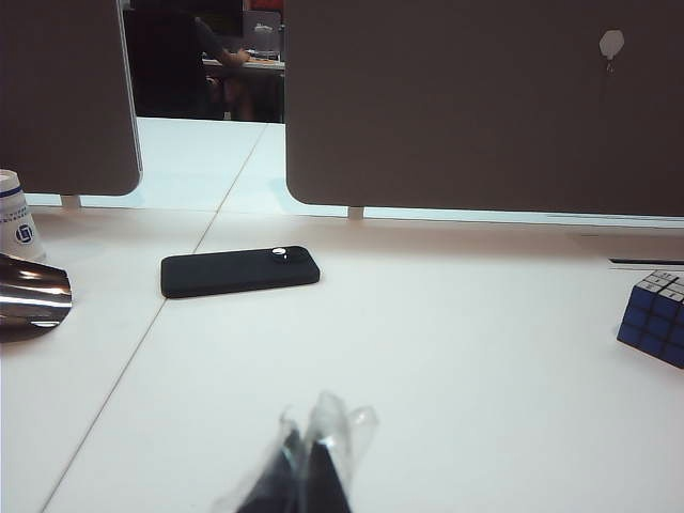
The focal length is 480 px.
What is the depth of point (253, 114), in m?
3.393
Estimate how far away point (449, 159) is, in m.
0.672
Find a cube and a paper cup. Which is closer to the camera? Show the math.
Cube: pixel (657, 319), depth ≈ 42.3 cm
Paper cup: pixel (16, 219), depth ≈ 49.4 cm
Depths: 42.3 < 49.4
Closer: cube
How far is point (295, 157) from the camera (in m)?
0.659
